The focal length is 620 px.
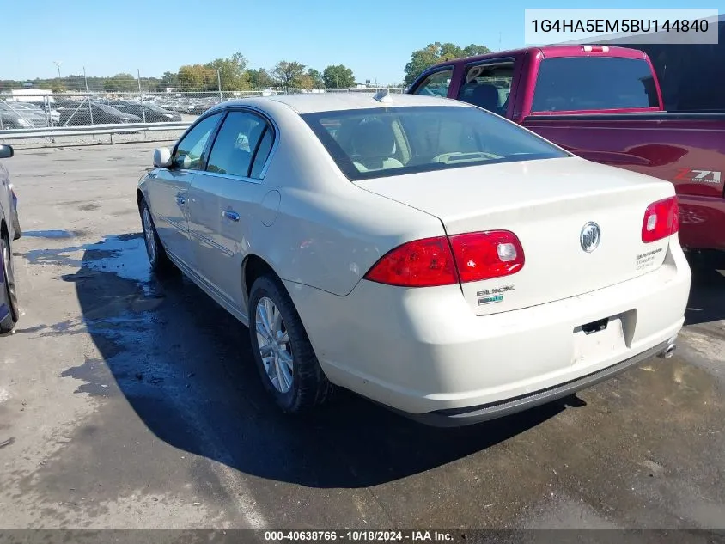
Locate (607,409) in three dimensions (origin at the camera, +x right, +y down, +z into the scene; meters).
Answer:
(1.32, 0.74, 3.34)

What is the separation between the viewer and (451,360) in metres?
2.36

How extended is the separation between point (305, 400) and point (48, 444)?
1329 millimetres

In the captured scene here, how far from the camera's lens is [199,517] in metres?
2.59

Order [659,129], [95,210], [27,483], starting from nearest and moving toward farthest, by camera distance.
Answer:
[27,483], [659,129], [95,210]

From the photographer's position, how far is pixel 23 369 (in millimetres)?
4045

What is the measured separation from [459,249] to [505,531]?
1.13 m

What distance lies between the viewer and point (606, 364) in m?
2.68

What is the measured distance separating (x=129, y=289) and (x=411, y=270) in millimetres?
4031

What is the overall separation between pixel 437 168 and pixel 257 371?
5.81 feet

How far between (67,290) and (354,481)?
4.00 m

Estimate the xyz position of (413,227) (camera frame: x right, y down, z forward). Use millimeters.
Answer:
(197, -172, 2392)

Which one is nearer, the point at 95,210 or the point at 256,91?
the point at 95,210

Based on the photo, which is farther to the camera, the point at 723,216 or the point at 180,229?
the point at 180,229

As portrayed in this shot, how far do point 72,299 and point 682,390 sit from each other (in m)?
4.78

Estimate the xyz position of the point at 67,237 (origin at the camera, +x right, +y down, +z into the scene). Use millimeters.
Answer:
(-3719, -433, 7815)

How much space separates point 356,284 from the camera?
254 cm

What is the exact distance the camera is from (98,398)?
143 inches

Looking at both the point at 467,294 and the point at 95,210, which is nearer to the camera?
the point at 467,294

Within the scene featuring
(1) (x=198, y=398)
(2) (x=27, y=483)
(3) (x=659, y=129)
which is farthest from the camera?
(3) (x=659, y=129)

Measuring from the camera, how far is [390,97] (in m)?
3.91

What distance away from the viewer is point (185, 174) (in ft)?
15.0

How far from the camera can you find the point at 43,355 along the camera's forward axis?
4.26 m
